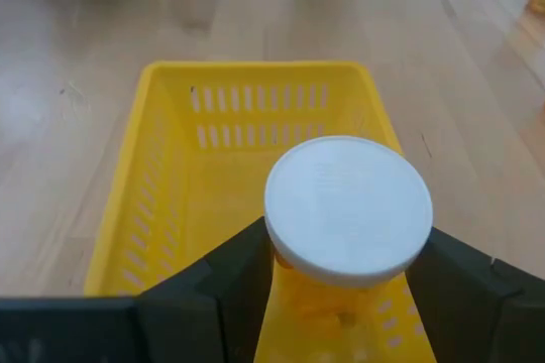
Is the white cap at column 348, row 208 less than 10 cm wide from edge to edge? yes
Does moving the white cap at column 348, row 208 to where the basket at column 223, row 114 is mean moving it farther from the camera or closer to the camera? farther
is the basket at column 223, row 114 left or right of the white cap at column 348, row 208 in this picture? left
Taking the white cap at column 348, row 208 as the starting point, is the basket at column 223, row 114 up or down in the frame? up
